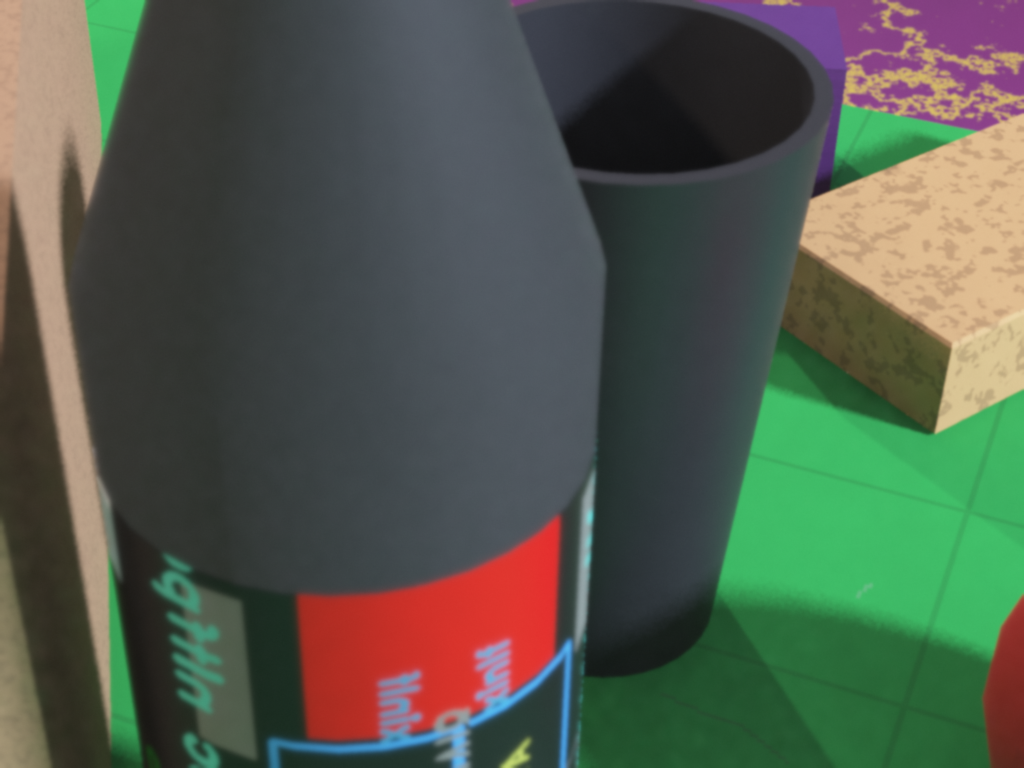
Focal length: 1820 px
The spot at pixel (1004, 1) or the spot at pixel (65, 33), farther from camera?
It would be the spot at pixel (1004, 1).
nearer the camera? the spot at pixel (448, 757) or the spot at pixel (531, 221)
It's the spot at pixel (531, 221).
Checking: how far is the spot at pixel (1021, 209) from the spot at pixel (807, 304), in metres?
Roughly 0.058 m in a straight line.
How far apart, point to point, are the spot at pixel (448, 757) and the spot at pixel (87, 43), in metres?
Around 0.315 m, point to point.
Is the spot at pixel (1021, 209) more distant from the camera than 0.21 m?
Yes.
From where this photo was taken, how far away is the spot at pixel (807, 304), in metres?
About 0.424 m from the camera.
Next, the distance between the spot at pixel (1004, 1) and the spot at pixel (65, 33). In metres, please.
About 2.000 m, straight-line.
